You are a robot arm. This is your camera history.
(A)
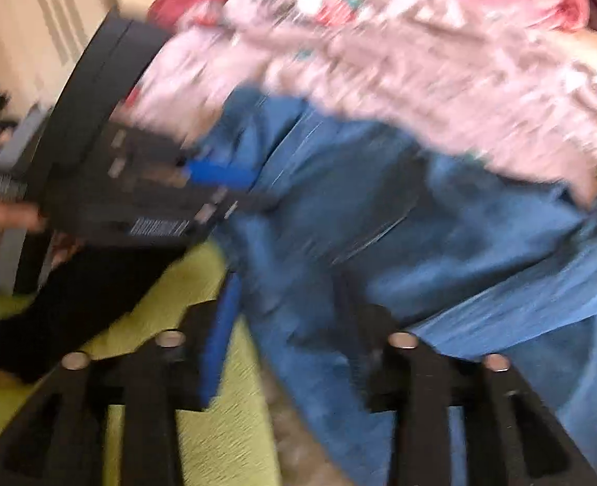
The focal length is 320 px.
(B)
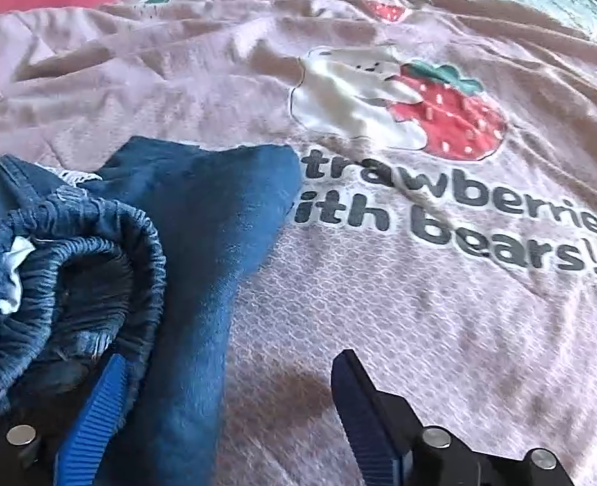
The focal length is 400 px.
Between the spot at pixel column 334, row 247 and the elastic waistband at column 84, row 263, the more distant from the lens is the spot at pixel column 334, row 247.
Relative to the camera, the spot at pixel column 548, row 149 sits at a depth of 20.8 centimetres.
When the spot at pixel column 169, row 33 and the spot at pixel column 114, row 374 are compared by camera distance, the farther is the spot at pixel column 169, row 33.
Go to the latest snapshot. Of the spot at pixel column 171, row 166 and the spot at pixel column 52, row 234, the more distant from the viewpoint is the spot at pixel column 171, row 166.
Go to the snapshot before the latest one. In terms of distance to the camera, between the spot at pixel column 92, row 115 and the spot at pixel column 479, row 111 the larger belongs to the spot at pixel column 479, row 111.
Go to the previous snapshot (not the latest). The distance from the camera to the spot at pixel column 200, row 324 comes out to 9.1 centimetres.
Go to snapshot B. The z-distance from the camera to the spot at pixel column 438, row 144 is 20.8 centimetres.
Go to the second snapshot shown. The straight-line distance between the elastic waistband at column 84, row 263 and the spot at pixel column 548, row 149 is 25.6 centimetres.
